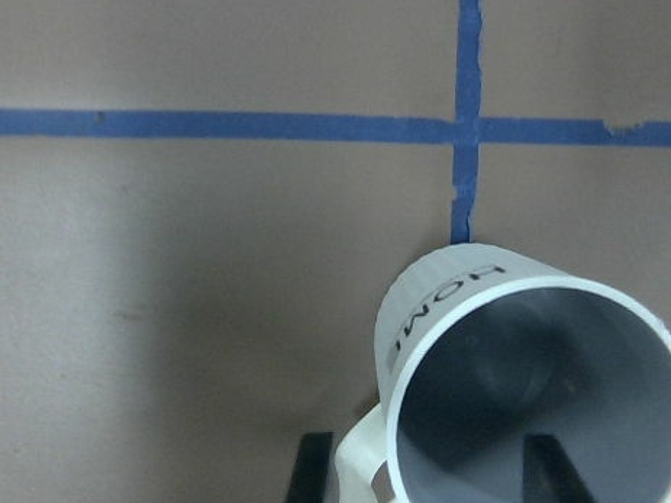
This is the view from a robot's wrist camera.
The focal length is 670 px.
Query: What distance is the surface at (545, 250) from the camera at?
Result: 26.3 cm.
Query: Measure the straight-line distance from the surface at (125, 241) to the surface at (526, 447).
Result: 17.1 cm.
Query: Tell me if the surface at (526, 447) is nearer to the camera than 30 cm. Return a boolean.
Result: True
